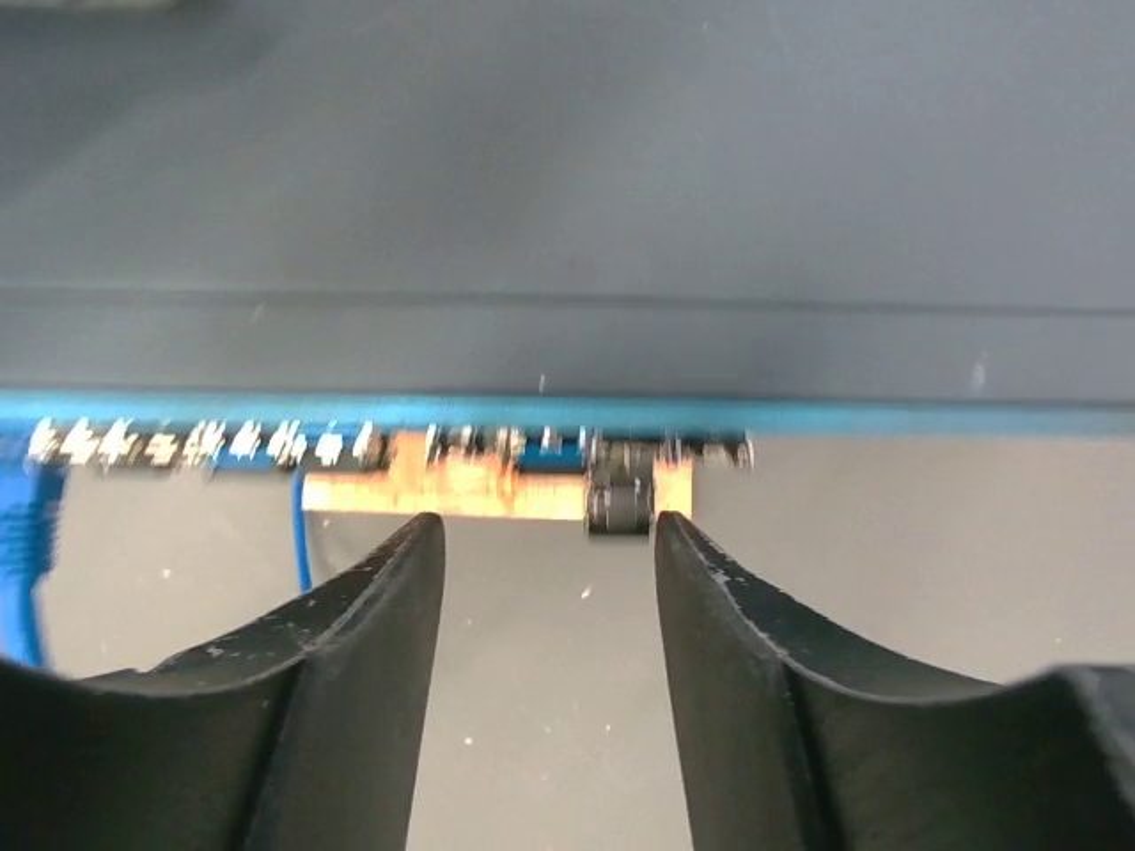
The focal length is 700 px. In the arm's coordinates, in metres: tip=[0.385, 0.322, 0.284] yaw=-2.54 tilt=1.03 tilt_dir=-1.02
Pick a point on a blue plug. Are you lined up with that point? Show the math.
Blue plug: at (29, 488)
Going straight down, the gripper lands at: (514, 535)
Gap right in the image ≈ -0.100 m
Gap up in the image ≈ 0.005 m
Image right, in the arm's axes = (cos(yaw), sin(yaw)) = (cos(-2.54), sin(-2.54)) = (-0.824, -0.566)
Image up, in the arm's axes = (-sin(yaw), cos(yaw)) = (0.566, -0.824)
Move = gap right × image right + gap up × image up = -0.100 × (-0.824, -0.566) + 0.005 × (0.566, -0.824) = (0.085, 0.052) m
Target = tip + move = (0.385, 0.322) + (0.085, 0.052) = (0.470, 0.374) m
Length of the move = √(0.085² + 0.052²) = 0.100 m
Lined up (within 0.02 m)? 0.100 ≥ 0.02, so no
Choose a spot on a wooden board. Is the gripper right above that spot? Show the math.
Wooden board: at (454, 488)
Going straight down, the gripper lands at: (514, 535)
Gap right in the image ≈ -0.035 m
Gap up in the image ≈ 0.027 m
Image right, in the arm's axes = (cos(yaw), sin(yaw)) = (cos(-2.54), sin(-2.54)) = (-0.824, -0.566)
Image up, in the arm's axes = (-sin(yaw), cos(yaw)) = (0.566, -0.824)
Move = gap right × image right + gap up × image up = -0.035 × (-0.824, -0.566) + 0.027 × (0.566, -0.824) = (0.044, -0.002) m
Target = tip + move = (0.385, 0.322) + (0.044, -0.002) = (0.429, 0.320) m
Length of the move = √(0.044² + (-0.002)²) = 0.044 m
Lined up (within 0.02 m)? 0.044 ≥ 0.02, so no
